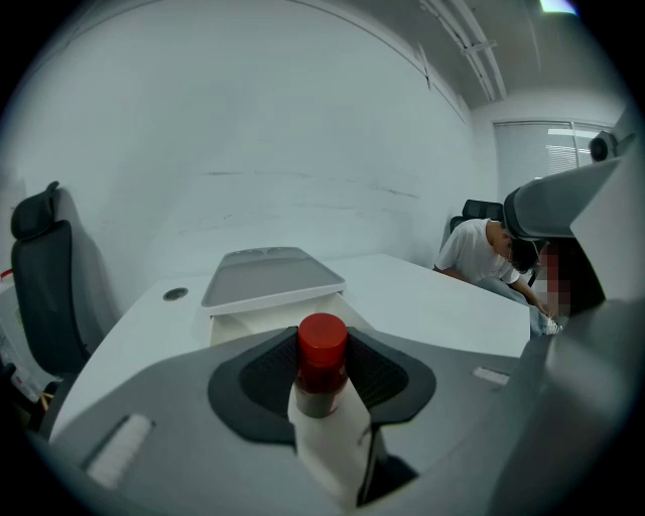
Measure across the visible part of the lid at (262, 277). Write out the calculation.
Actual size ≈ 19.7 cm
Endpoints: (206, 287), (326, 266)
Size in the image = √((326 − 206)² + (287 − 266)²) = 122 px
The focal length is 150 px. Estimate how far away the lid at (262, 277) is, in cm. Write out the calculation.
Depth = focal length × actual size ÷ size in the image = 150 × 19.7 ÷ 122 = 24.2 cm
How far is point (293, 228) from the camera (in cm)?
51.7
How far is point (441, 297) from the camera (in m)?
0.318
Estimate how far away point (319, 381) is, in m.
0.085
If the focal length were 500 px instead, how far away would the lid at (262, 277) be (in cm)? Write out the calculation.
Depth = focal length × actual size ÷ size in the image = 500 × 19.7 ÷ 122 = 80.7 cm
